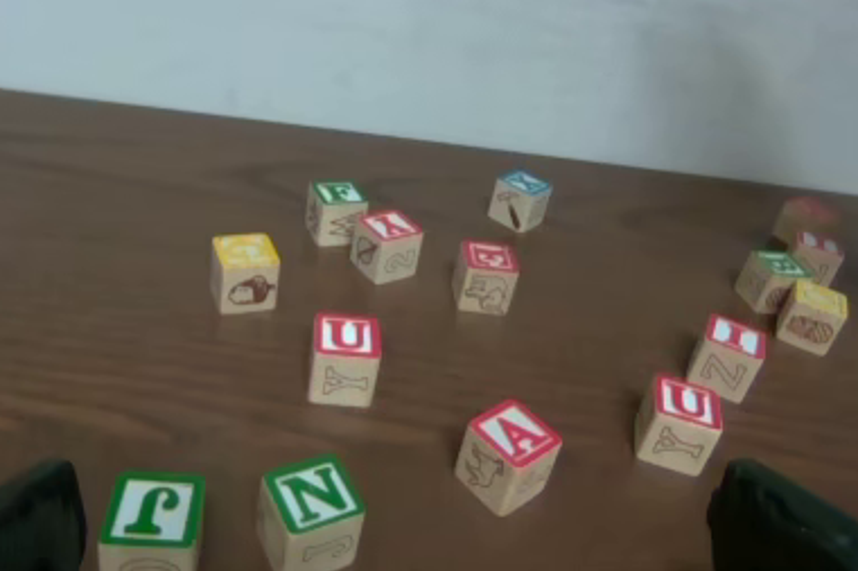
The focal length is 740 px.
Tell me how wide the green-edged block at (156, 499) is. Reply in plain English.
The green-edged block at (156, 499) is approximately 3.0cm in width.
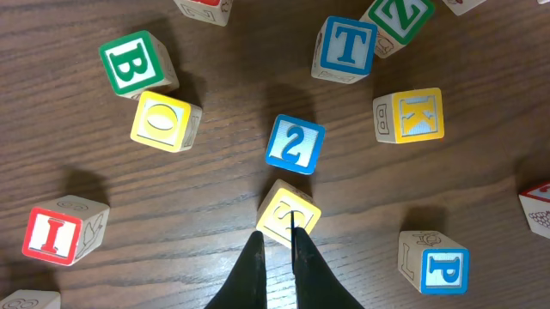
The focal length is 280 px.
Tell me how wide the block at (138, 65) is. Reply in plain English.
The block at (138, 65) is approximately 3.8cm in width.
